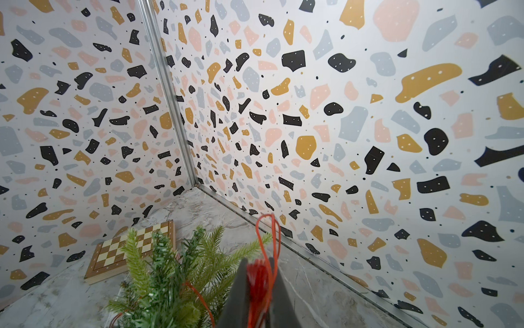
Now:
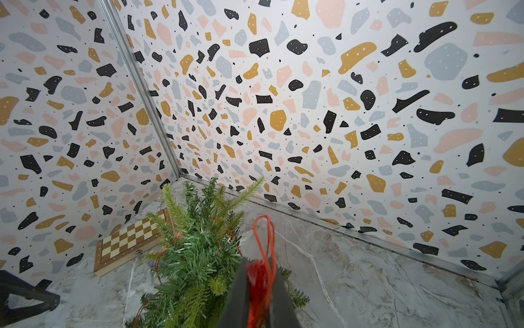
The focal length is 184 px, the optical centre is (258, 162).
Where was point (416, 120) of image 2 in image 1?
[516, 182]
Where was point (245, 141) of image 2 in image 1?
[265, 163]
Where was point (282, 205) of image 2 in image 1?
[298, 243]
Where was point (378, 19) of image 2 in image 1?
[472, 32]
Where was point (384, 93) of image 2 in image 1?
[464, 137]
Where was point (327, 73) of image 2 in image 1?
[378, 100]
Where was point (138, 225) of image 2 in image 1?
[140, 233]
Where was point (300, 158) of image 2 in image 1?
[327, 196]
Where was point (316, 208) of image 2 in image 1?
[340, 259]
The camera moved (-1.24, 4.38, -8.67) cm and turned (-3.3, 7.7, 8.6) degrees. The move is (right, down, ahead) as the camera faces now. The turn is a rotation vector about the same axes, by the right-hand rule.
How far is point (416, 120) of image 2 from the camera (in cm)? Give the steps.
In image 1: (516, 182)
Lens distortion: small
Corrected for the turn = (516, 182) rotated by (3.3, -7.7, -8.6) degrees = (454, 138)
Shift in x = 454 − 416 = 38 px
Pixels from centre = 454 − 258 = 196 px
Depth = (focal length × move right − pixels from centre × move ahead) / shift = (184 × (-1.24) − 196 × (-8.67)) / 38 = (-228.16 − (-1699.32)) / 38 = 1471.16 / 38 = 38.7 cm
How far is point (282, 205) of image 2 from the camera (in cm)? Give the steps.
In image 1: (298, 243)
Lens distortion: small, but non-square pixels can throw off triangulation
Depth ≈ 74.3 cm
